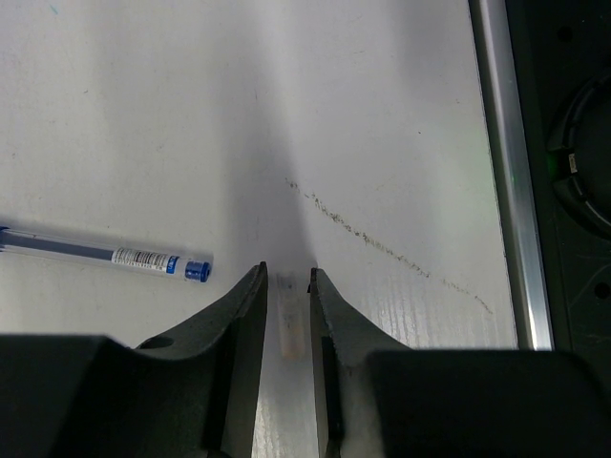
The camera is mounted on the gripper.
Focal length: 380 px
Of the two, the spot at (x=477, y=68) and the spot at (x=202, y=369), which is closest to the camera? The spot at (x=202, y=369).
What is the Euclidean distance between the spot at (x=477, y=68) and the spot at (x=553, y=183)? 56 millimeters.
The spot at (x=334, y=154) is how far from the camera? 152 millimeters.
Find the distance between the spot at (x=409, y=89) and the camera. 152 millimeters.
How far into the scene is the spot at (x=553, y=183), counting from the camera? 142 millimeters.
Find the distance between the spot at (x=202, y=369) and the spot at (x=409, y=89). 135 millimeters.
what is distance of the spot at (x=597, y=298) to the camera 142 millimeters.
